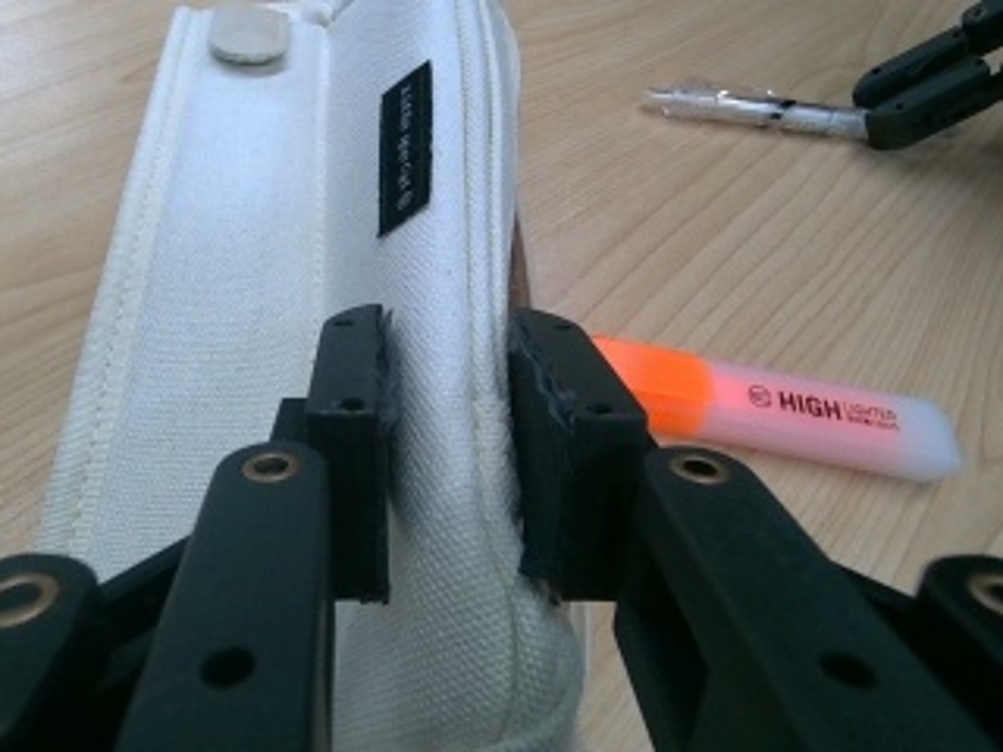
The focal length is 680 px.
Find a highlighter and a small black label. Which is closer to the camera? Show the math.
Highlighter: at (872, 430), depth ≈ 19.5 cm
Small black label: at (415, 133), depth ≈ 14.5 cm
Comparison: 14.5 < 19.5
Closer: small black label
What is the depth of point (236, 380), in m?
0.173
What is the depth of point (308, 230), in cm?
19.3
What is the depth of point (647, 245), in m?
0.237
